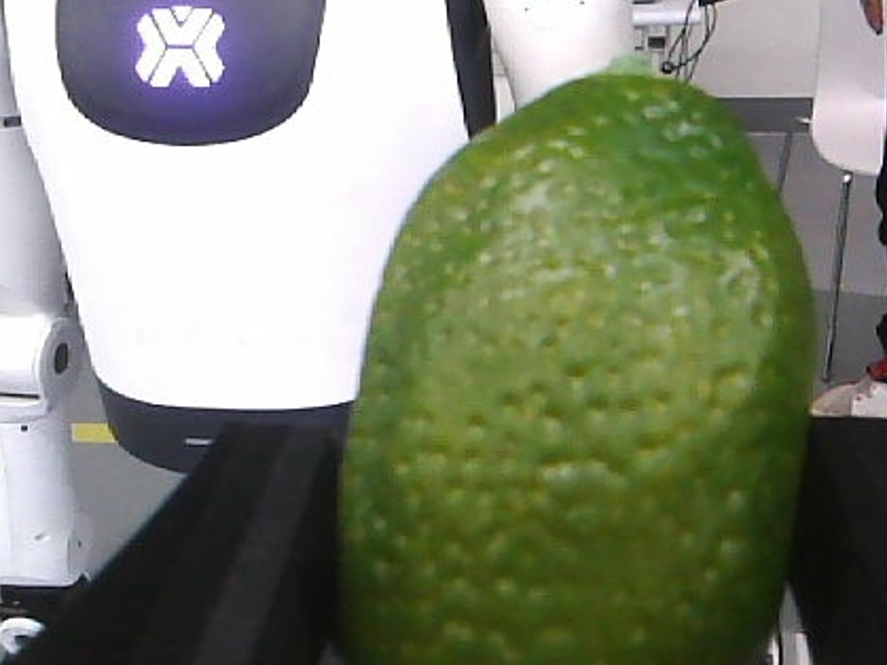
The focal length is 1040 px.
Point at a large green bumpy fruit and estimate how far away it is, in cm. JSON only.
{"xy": [574, 450], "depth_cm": 9.5}
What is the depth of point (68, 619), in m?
0.085
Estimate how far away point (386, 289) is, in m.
0.111
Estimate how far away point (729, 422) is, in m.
0.098
